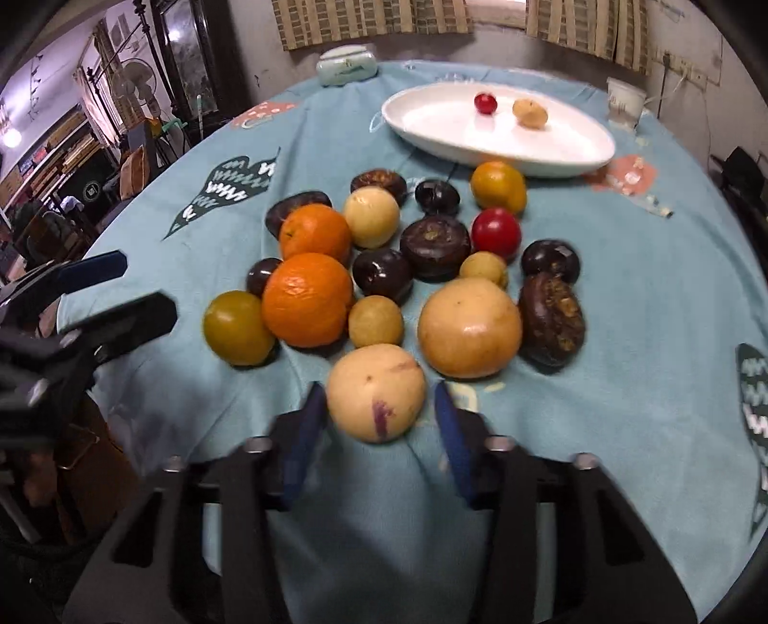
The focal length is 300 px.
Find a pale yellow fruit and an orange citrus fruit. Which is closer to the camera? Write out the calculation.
Pale yellow fruit: pixel (377, 386), depth ≈ 10.2 cm
Orange citrus fruit: pixel (497, 185), depth ≈ 16.9 cm
Depths: 10.2 < 16.9
Closer to the camera: pale yellow fruit
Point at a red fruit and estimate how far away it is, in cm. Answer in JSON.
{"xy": [497, 233], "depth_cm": 15.1}
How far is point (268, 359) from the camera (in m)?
0.145
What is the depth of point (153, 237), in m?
0.256
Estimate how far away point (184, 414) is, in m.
0.126
